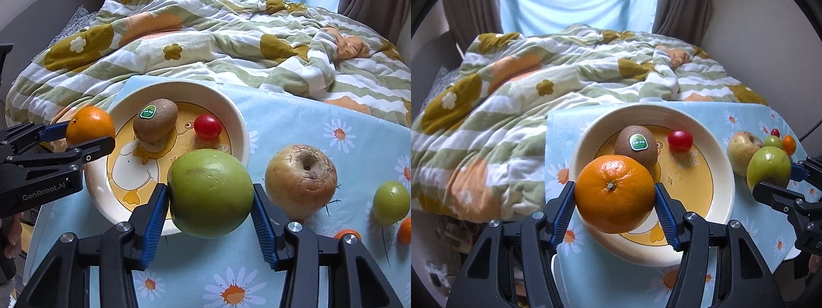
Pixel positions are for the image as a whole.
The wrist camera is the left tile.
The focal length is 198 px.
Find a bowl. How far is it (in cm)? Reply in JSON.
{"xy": [239, 119], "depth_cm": 21.8}
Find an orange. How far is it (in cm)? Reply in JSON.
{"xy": [89, 125], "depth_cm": 16.7}
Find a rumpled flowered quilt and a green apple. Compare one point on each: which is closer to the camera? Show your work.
Rumpled flowered quilt: pixel (223, 48), depth ≈ 61.7 cm
Green apple: pixel (210, 193), depth ≈ 9.4 cm
Comparison: 9.4 < 61.7
Closer to the camera: green apple
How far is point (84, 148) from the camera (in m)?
0.147
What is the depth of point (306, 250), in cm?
6.1
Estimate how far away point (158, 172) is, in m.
0.228
